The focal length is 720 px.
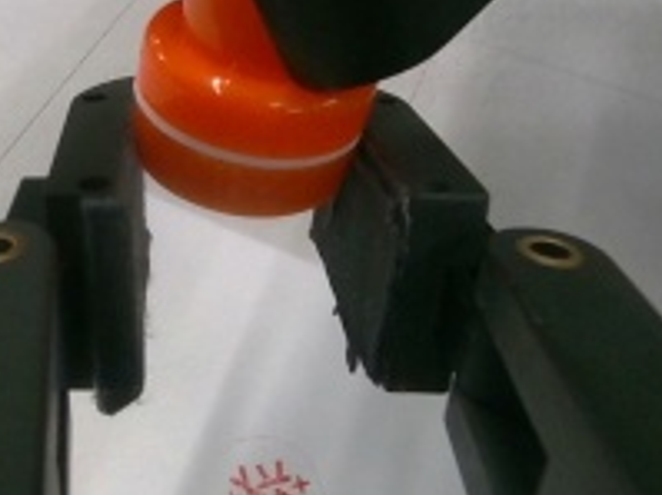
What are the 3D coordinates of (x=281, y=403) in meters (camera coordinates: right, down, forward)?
(-0.011, 0.033, 0.157)

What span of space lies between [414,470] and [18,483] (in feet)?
0.392

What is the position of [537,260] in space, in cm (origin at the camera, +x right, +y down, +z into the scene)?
(2.1, 0.1, 8.0)

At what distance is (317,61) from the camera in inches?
2.61

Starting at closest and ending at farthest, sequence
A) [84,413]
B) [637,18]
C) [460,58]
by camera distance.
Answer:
[84,413], [460,58], [637,18]

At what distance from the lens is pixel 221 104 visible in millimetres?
72

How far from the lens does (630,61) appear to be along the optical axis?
0.234m

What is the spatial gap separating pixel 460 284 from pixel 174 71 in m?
0.040

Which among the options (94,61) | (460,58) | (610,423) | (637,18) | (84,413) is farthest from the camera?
(637,18)

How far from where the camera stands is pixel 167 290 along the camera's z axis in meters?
0.166

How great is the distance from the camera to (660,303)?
0.615 ft

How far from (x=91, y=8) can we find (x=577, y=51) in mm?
149

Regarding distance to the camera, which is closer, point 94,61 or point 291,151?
point 291,151

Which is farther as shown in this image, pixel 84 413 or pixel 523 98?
pixel 523 98

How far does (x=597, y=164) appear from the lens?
209 millimetres

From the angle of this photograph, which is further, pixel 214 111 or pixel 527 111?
pixel 527 111

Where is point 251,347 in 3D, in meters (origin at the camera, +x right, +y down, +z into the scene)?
(-0.018, 0.022, 0.162)

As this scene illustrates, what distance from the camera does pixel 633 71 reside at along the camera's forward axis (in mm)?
231

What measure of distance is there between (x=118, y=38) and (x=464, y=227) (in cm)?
15.9

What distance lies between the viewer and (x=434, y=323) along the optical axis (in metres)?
0.088

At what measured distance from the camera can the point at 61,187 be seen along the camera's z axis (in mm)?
71

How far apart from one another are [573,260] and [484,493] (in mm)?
26
